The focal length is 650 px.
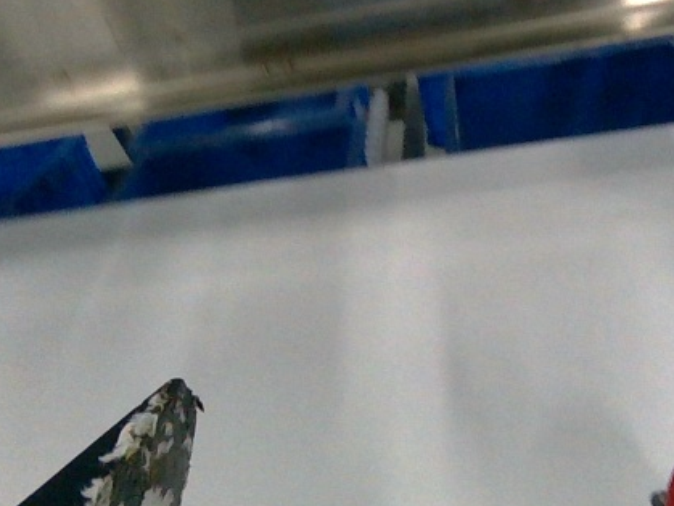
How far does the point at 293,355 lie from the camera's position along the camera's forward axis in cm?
29.6

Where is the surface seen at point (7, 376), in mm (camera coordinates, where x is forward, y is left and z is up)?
(334, 158, -60)

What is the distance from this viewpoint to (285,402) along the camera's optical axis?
0.917ft

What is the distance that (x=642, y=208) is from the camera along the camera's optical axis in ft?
0.987

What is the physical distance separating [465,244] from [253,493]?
5.80 inches

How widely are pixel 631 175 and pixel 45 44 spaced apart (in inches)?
10.91

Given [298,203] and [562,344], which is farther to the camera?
[298,203]

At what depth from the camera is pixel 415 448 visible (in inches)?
9.81

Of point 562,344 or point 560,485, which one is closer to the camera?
point 560,485

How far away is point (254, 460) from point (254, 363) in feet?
0.155

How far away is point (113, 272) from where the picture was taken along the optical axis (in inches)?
14.48

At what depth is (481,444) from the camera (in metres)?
0.243

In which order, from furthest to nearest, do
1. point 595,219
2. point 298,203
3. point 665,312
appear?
point 298,203
point 595,219
point 665,312

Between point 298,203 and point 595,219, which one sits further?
point 298,203

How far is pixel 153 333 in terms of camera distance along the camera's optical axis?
0.329 m

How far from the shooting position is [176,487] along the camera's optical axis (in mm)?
95

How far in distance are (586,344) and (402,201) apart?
0.418 ft

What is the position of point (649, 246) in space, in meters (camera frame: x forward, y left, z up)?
(0.284, -0.142, 0.003)

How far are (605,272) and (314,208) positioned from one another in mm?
158

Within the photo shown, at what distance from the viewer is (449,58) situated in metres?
0.288

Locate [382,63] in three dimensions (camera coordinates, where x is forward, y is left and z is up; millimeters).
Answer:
(291, -20, 85)

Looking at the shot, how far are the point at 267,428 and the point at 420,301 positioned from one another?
87 mm

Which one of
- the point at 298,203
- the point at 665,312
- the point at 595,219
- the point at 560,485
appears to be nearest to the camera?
the point at 560,485
